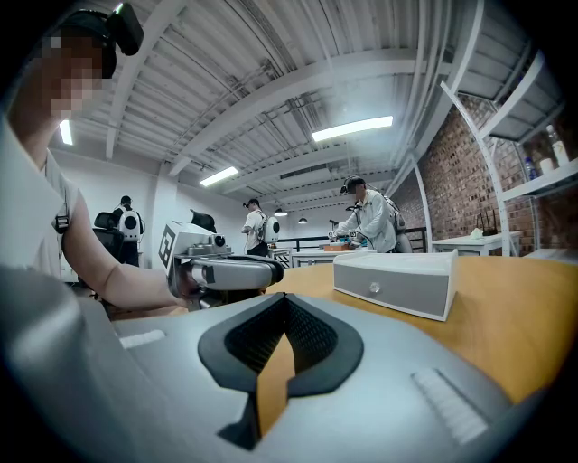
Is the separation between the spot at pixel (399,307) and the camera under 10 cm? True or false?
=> False
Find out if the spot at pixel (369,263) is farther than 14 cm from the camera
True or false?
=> True
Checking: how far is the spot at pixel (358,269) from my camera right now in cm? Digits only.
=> 34.9
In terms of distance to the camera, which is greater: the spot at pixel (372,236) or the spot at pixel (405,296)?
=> spot at pixel (372,236)
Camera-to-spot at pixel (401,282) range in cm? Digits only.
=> 23.5
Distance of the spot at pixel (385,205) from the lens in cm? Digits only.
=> 113.4
